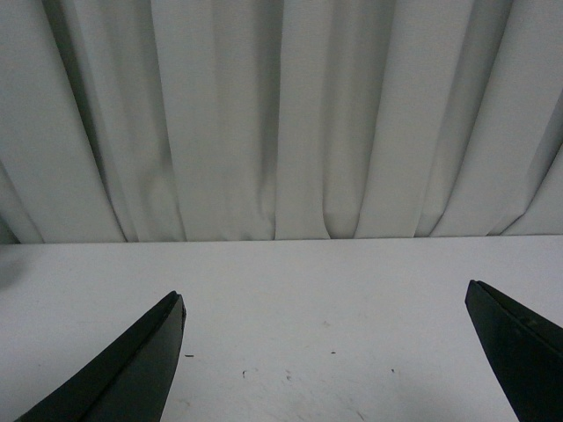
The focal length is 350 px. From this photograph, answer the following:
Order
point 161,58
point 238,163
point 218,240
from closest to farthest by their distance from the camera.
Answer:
point 161,58 < point 238,163 < point 218,240

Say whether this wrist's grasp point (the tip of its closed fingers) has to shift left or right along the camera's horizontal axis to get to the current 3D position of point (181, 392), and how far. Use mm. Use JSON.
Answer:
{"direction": "left", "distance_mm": 109}

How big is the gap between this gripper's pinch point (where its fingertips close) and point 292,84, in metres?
0.347

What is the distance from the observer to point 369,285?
1.589 ft

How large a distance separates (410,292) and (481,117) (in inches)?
9.61

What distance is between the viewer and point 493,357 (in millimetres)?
86

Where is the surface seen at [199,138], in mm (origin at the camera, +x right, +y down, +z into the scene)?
(-105, -97, 444)

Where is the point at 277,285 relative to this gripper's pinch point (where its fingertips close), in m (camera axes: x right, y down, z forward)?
(-0.014, 0.075, 0.386)

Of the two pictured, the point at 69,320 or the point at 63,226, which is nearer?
the point at 69,320

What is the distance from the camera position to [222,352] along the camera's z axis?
1.289 ft

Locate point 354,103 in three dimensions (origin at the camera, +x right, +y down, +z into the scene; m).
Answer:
(0.093, -0.142, 0.444)

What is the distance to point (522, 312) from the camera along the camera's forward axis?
0.079 metres

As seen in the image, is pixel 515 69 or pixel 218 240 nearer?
pixel 515 69

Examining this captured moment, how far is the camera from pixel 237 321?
0.433m

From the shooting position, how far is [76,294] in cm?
47.4

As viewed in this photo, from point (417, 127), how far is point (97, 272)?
19.15 inches

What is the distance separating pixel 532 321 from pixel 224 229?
1.637 feet

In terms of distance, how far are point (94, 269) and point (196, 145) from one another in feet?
0.816

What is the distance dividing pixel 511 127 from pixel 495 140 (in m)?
0.022

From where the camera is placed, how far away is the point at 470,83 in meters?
0.432

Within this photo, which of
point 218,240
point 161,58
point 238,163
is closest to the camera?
point 161,58

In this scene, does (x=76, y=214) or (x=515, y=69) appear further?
(x=76, y=214)

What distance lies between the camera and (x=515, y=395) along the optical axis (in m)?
0.080

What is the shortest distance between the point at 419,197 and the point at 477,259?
5.39 inches

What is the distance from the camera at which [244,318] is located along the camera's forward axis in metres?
0.436

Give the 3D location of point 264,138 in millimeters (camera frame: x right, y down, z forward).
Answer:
(-23, -102, 464)

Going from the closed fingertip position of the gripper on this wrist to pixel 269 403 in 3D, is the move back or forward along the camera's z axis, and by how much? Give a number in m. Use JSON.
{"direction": "forward", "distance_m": 0.242}
